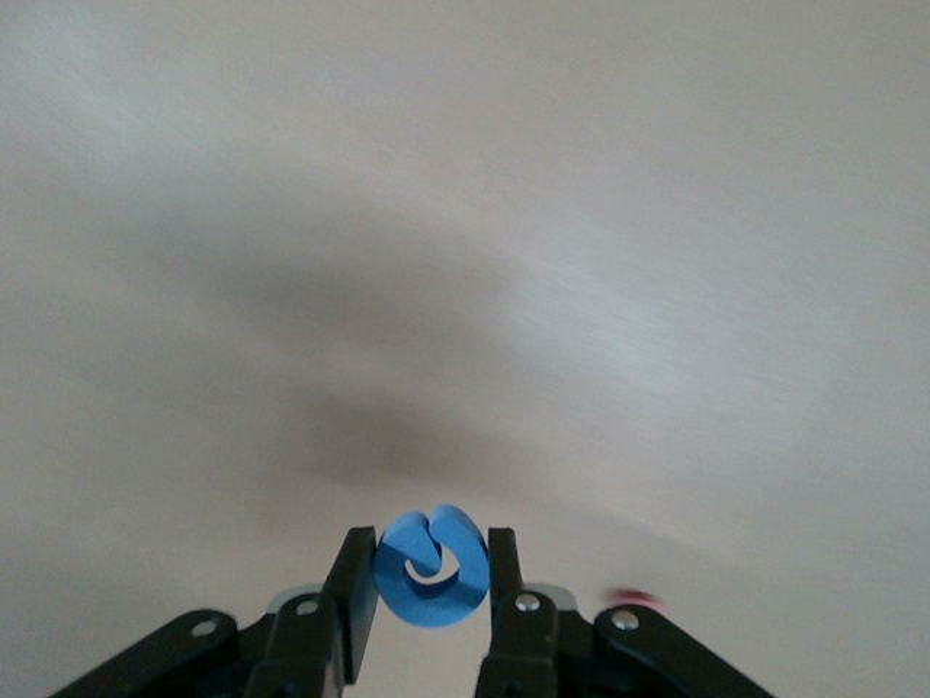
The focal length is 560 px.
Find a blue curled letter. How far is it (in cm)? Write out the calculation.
Position in the image: (414, 537)
Edge pixels: (418, 512), (446, 626)
Size in pixels = sqrt((446 - 418)^2 + (626 - 512)^2) = 117 px
Real size: about 3.0 cm
Distance from the camera = focal length * real size / size in pixels = 560 * 3.0 / 117 = 14.4 cm
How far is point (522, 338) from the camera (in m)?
0.223
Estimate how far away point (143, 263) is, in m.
0.221
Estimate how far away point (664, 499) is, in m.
0.230
